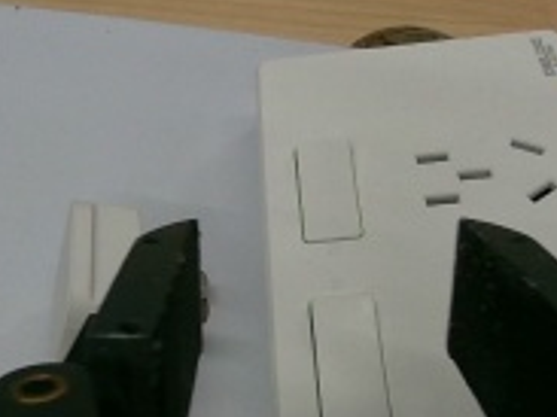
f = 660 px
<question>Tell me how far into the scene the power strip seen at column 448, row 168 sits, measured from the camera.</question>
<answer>About 16.0 cm.</answer>
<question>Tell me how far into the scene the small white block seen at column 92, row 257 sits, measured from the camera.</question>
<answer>About 14.0 cm.</answer>
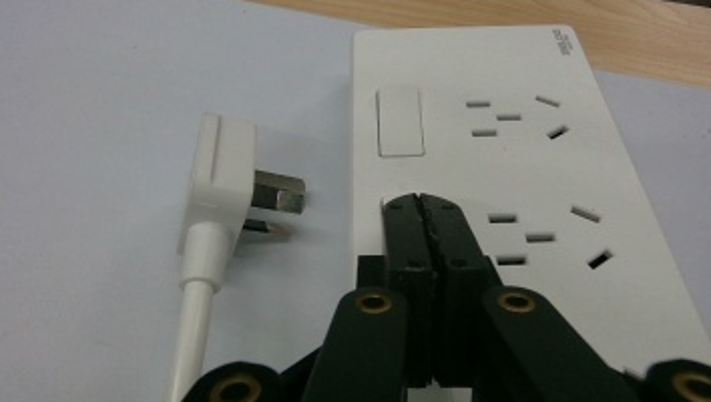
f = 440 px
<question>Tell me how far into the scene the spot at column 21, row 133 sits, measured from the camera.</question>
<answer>About 18.0 cm.</answer>
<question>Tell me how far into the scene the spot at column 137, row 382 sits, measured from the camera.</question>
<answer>About 12.4 cm.</answer>
